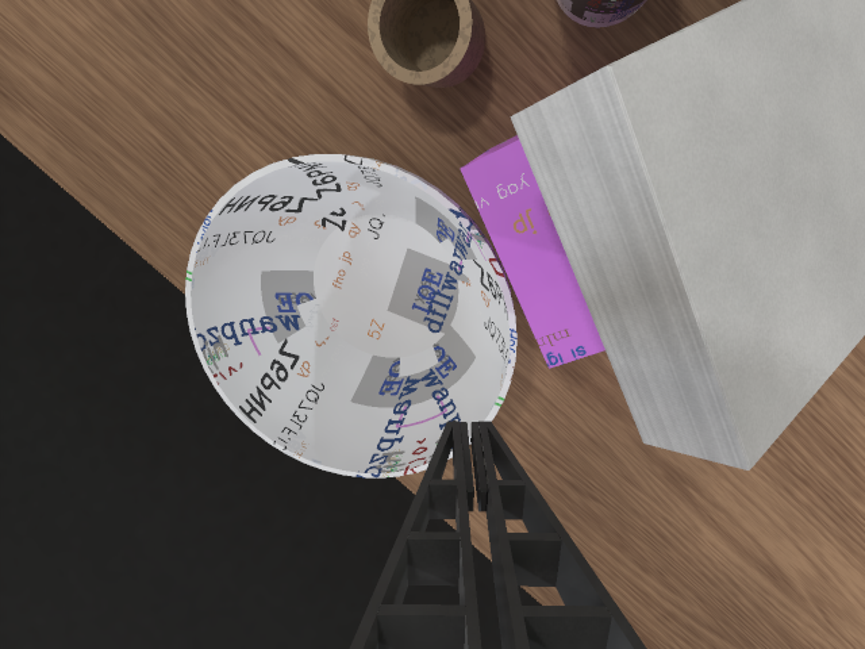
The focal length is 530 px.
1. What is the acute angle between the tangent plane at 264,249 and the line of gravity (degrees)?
Roughly 31 deg.
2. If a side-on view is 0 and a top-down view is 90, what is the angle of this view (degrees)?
Roughly 65 deg.
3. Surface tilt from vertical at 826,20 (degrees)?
Roughly 45 deg.
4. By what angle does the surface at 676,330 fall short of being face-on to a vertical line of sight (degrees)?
Roughly 45 deg.
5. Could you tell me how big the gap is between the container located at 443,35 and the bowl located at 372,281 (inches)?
Roughly 1.3 inches.
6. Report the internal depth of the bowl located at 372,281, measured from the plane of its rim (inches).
Roughly 2.6 inches.
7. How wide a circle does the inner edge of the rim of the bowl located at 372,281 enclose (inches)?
Roughly 5.9 inches.
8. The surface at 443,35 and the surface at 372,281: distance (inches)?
Roughly 5.0 inches.
